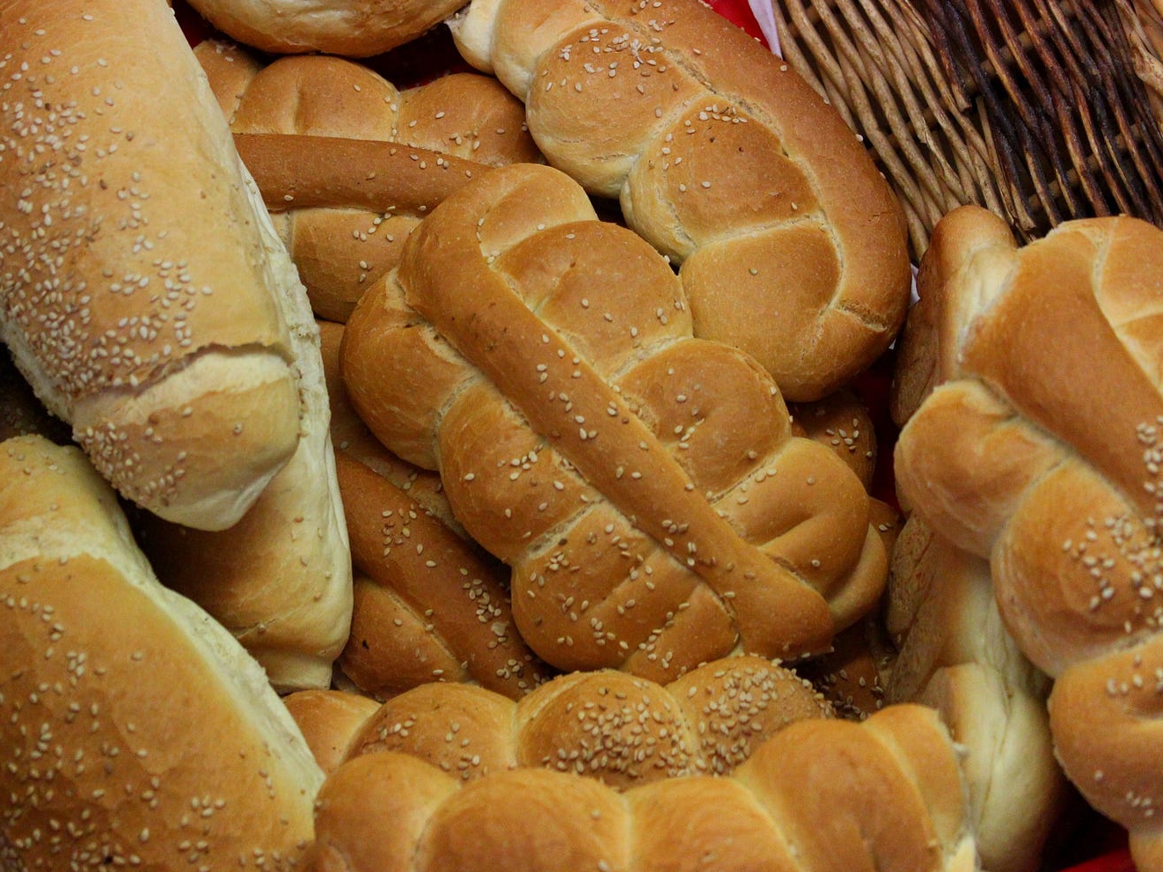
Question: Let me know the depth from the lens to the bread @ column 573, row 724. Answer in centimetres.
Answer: 46

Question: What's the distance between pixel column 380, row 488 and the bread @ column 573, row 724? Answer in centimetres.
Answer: 10

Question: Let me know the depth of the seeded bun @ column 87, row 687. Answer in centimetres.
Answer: 44

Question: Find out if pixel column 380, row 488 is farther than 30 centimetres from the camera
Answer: yep

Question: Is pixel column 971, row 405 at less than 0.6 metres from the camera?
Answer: yep

